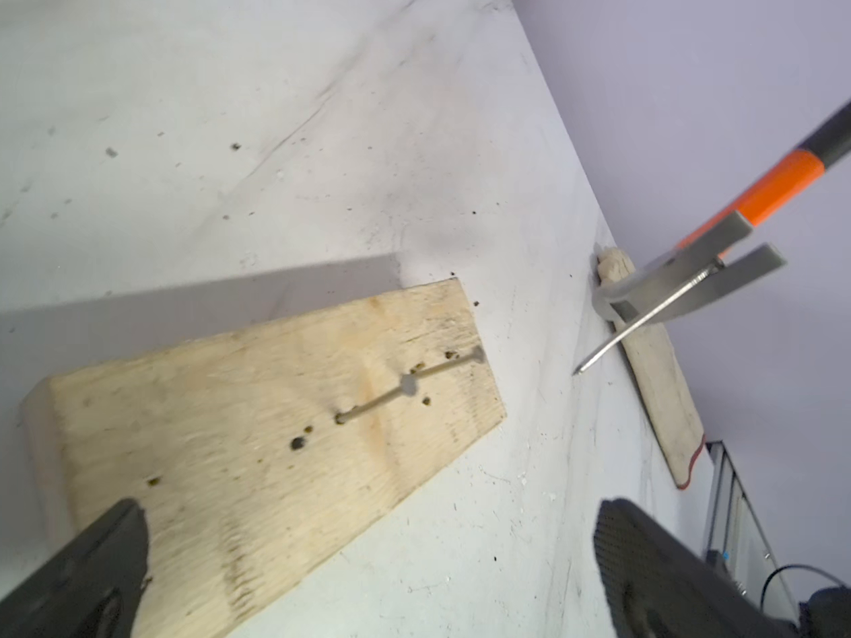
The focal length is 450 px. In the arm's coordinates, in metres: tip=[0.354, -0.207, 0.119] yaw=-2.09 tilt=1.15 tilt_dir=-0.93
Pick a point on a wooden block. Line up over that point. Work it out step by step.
Wooden block: at (203, 429)
Spot straight below the gripper: (233, 532)
Offset right in the image ≈ -0.015 m
Offset up in the image ≈ 0.026 m
Image right, in the arm's axes = (cos(yaw), sin(yaw)) = (cos(-2.09), sin(-2.09)) = (-0.496, -0.868)
Image up, in the arm's axes = (-sin(yaw), cos(yaw)) = (0.868, -0.496)
Move = offset right · image right + offset up · image up = -0.015 · (-0.496, -0.868) + 0.026 · (0.868, -0.496) = (0.030, 0.000) m
Target = tip + move = (0.354, -0.207) + (0.030, 0.000) = (0.384, -0.207) m
Length of the move = √(0.030² + 0.000²) = 0.030 m
Lined up before the move (within 0.02 m)? 0.030 ≥ 0.02, so no
